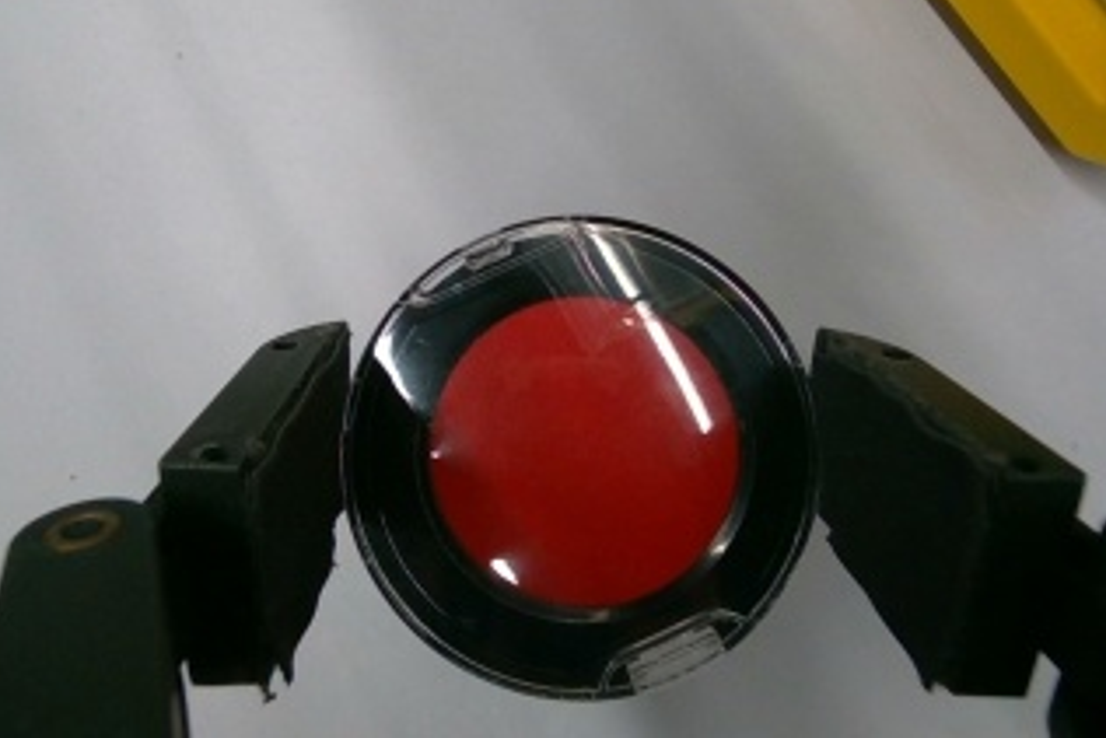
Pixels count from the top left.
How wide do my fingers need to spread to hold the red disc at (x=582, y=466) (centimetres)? 3.3
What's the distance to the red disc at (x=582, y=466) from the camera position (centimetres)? 8.2
